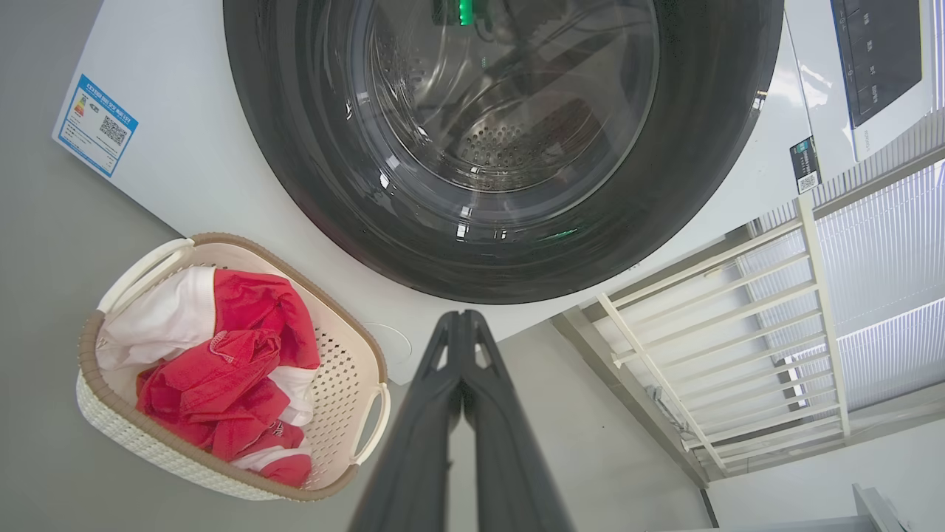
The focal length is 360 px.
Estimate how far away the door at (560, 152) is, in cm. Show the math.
Real size ≈ 47.0 cm
Endpoints: (262, 152), (740, 152)
Size in pixels = 740 - 262 = 478 px
Depth = focal length * real size / size in pixels = 360 * 47.0 / 478 = 35.4 cm
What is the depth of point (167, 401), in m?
0.327
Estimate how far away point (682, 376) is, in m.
1.916
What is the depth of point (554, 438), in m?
1.116
